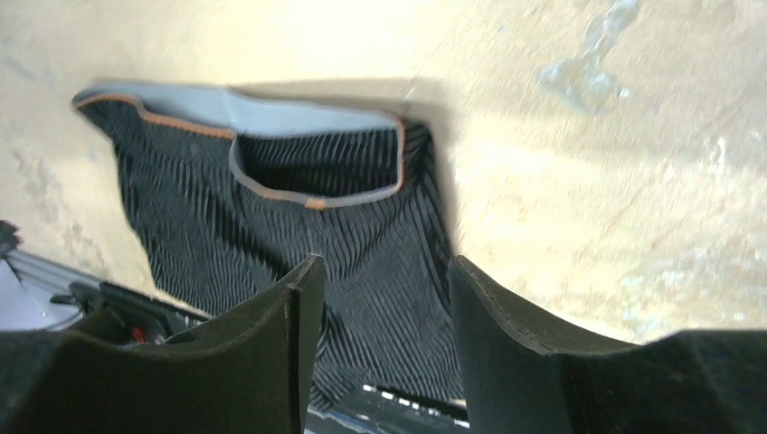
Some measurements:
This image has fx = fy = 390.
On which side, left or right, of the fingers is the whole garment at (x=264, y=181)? left
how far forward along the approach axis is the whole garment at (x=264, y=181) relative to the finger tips 11.3 centimetres
